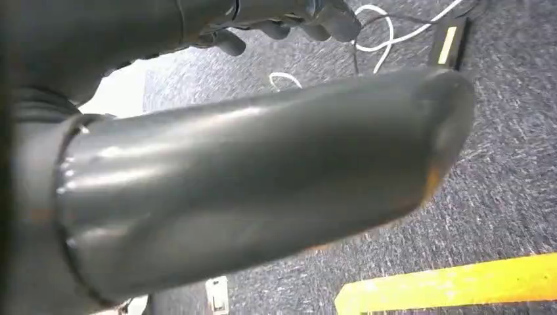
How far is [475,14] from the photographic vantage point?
0.472 m

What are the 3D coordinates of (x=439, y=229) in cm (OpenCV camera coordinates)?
(25.4, 11.5, 45.4)

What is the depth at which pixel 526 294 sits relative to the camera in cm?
36.6

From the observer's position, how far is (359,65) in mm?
625

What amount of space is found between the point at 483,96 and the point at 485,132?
0.060 metres

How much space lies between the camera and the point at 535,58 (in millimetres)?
408

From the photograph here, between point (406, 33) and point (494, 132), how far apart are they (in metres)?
0.258

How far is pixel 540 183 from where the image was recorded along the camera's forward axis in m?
0.377

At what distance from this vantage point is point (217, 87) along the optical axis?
104.0cm

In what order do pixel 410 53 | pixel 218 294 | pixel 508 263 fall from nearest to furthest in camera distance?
1. pixel 508 263
2. pixel 410 53
3. pixel 218 294

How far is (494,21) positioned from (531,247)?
352mm

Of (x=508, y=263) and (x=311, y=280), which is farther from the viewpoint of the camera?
(x=311, y=280)

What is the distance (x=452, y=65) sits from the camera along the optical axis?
18.60 inches

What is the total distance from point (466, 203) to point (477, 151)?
0.083 m

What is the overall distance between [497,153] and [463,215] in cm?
10.6

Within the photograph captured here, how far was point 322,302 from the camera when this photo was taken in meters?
0.584

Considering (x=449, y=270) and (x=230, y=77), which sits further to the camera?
(x=230, y=77)

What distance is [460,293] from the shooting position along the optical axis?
0.417 meters

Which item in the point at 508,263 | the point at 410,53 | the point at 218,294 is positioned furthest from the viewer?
the point at 218,294

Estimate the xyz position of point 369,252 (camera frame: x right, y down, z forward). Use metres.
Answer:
(0.164, 0.178, 0.535)

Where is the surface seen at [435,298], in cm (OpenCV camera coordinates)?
(23.9, 22.0, 43.9)

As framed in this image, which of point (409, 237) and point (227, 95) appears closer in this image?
point (409, 237)

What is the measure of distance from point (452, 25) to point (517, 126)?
20.4 centimetres
